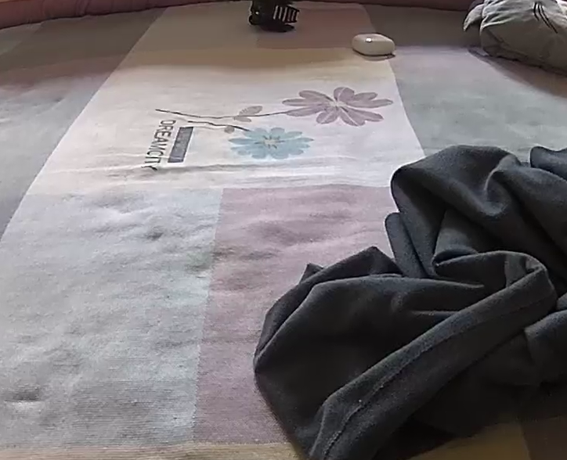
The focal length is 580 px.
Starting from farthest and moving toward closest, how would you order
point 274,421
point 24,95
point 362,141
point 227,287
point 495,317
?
point 24,95 > point 362,141 > point 227,287 > point 274,421 > point 495,317

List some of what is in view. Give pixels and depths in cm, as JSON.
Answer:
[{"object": "bed", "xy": [18, 300], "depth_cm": 36.3}, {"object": "dark grey garment", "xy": [483, 300], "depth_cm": 26.0}]

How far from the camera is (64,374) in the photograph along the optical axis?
12.29 inches

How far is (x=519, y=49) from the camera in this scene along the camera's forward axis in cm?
72.4

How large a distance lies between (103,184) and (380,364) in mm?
313

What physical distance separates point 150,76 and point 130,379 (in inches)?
18.44

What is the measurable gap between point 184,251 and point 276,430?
159mm

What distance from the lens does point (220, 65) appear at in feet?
2.321

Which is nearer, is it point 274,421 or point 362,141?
point 274,421

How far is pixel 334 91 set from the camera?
2.084 ft

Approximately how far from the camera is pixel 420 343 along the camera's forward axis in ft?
0.832

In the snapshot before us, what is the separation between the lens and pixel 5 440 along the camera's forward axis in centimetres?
27.8

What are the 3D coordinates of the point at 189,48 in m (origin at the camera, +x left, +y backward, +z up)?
(0.135, -0.770, 0.249)

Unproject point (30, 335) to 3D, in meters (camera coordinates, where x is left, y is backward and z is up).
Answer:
(0.161, -0.338, -0.058)

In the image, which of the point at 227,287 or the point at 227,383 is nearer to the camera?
the point at 227,383

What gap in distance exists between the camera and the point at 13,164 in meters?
0.520

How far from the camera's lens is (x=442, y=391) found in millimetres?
253

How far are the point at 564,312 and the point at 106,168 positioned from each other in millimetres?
392
